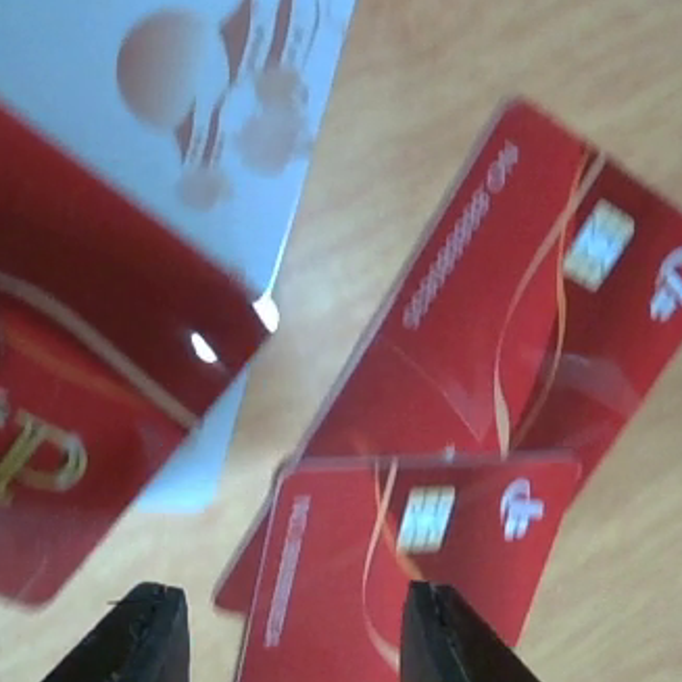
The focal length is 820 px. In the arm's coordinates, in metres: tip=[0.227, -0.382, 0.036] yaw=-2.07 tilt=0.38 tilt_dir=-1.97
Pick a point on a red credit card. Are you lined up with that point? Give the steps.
Red credit card: pixel (363, 524)
Going straight down, the gripper lands at: (231, 509)
Gap right in the image ≈ 0.021 m
Gap up in the image ≈ -0.008 m
Image right, in the arm's axes = (cos(yaw), sin(yaw)) = (cos(-2.07), sin(-2.07)) = (-0.479, -0.878)
Image up, in the arm's axes = (-sin(yaw), cos(yaw)) = (0.878, -0.479)
Move = gap right · image right + gap up · image up = 0.021 · (-0.479, -0.878) + (-0.008) · (0.878, -0.479) = (-0.017, -0.015) m
New position = tip + move = (0.227, -0.382) + (-0.017, -0.015) = (0.210, -0.397) m
Length of the move = √((-0.017)² + (-0.015)²) = 0.023 m
Lined up (within 0.02 m)? 0.023 ≥ 0.02, so no
